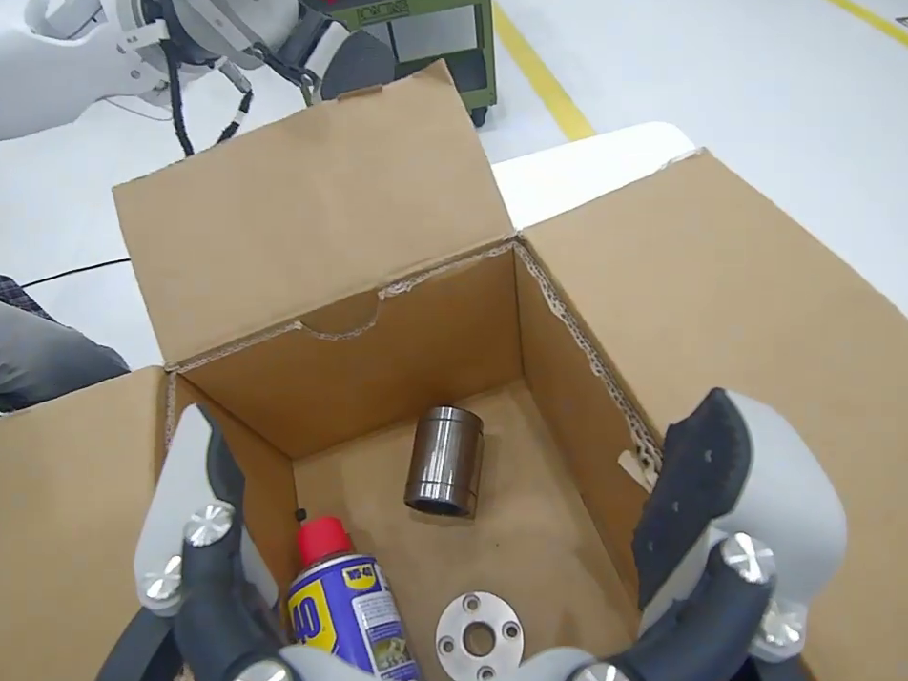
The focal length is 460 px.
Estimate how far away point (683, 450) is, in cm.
9.4
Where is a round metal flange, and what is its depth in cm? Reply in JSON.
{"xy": [480, 612], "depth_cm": 30.8}
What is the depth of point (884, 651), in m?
0.14
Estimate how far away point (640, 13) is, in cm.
203.9
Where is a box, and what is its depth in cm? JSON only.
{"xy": [336, 274], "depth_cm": 27.2}
